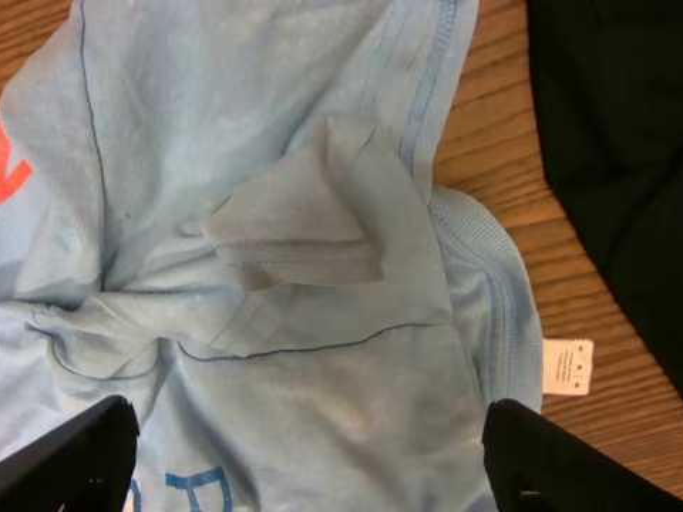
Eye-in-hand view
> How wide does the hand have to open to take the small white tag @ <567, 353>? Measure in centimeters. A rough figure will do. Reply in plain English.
The true width of the small white tag @ <567, 353> is 2 cm.
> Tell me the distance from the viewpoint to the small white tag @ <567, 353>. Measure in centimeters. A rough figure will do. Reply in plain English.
From where the picture was taken, the small white tag @ <567, 353> is about 21 cm away.
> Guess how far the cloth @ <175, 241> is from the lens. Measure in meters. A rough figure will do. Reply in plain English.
The estimated depth of the cloth @ <175, 241> from the camera is 0.19 m.
